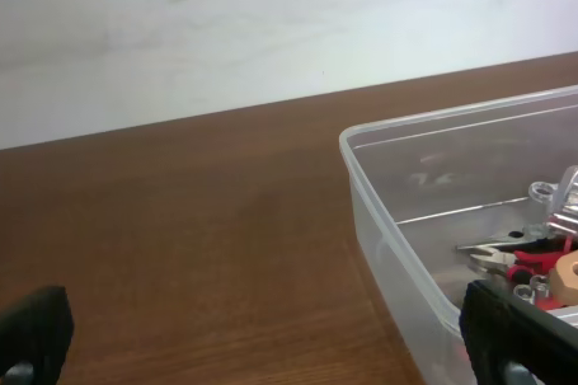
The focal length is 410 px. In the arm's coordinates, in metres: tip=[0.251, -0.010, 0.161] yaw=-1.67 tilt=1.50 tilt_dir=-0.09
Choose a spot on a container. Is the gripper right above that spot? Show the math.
Container: at (447, 164)
Going straight down, the gripper lands: below the picture
Error right in the picture ≈ 0.131 m
Error up in the picture ≈ 0.224 m
Picture right, in the arm's axes = (cos(yaw), sin(yaw)) = (cos(-1.67), sin(-1.67)) = (-0.099, -0.995)
Picture up, in the arm's axes = (-sin(yaw), cos(yaw)) = (0.995, -0.099)
Move = error right · picture right + error up · picture up = 0.131 · (-0.099, -0.995) + 0.224 · (0.995, -0.099) = (0.210, -0.153) m
Target = tip + move = (0.251, -0.010) + (0.210, -0.153) = (0.461, -0.163) m
Distance to move = √(0.210² + (-0.153)²) = 0.260 m
Lined up (within 0.02 m)? 0.260 ≥ 0.02, so no
